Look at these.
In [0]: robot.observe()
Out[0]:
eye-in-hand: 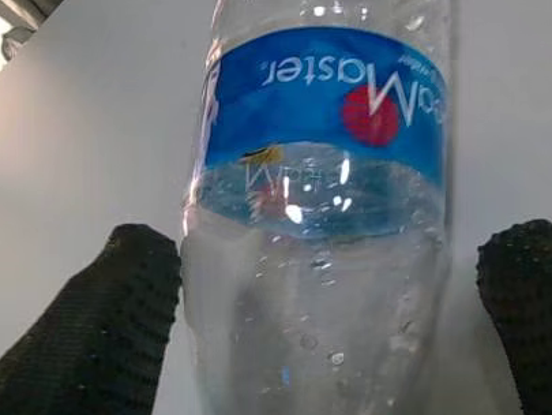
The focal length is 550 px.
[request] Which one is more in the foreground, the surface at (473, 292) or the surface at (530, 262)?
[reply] surface at (530, 262)
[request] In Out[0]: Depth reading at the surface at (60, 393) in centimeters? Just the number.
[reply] 6.1
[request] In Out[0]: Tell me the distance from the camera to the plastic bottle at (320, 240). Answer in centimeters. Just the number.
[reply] 9.4
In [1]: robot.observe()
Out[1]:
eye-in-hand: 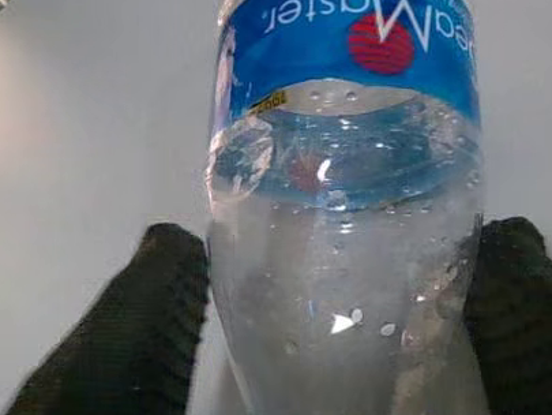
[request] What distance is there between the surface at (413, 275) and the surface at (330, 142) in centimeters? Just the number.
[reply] 2.6
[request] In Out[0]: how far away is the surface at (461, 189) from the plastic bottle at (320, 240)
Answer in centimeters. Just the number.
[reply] 4.4
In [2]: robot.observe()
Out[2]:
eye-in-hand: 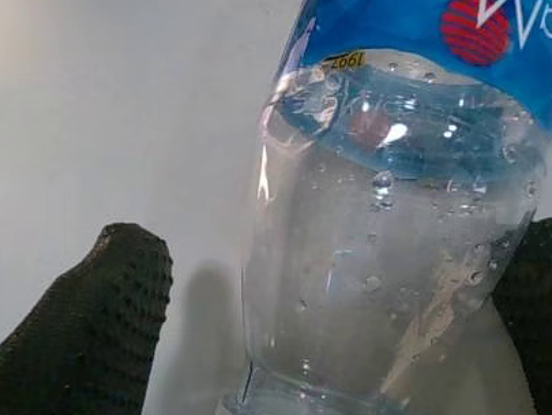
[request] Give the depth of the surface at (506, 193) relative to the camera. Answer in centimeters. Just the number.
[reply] 7.8
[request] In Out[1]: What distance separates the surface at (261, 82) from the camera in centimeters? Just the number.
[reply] 10.2
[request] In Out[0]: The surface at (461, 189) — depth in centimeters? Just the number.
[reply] 12.0
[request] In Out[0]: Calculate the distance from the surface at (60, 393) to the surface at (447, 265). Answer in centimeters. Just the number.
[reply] 7.8
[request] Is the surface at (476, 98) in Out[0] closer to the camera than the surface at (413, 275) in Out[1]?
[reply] No
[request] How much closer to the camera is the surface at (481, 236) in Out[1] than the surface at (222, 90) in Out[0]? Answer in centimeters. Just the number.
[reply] 2.0
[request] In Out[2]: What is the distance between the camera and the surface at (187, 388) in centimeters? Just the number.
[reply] 11.7
